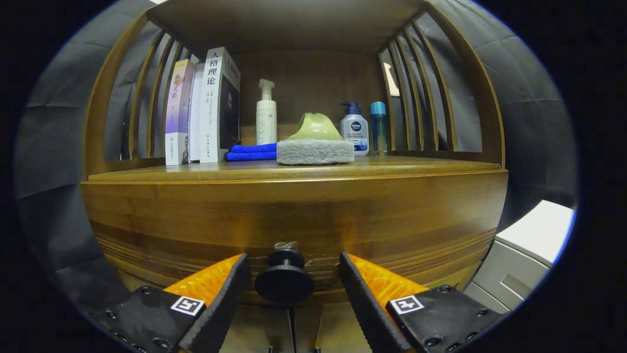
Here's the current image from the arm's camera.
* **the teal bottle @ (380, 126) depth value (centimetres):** 40.4
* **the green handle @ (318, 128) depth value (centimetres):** 17.2
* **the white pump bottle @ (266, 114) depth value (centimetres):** 36.5
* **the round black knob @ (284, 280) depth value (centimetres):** 11.2
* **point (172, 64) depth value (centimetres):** 27.0
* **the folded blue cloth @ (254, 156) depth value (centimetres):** 30.8
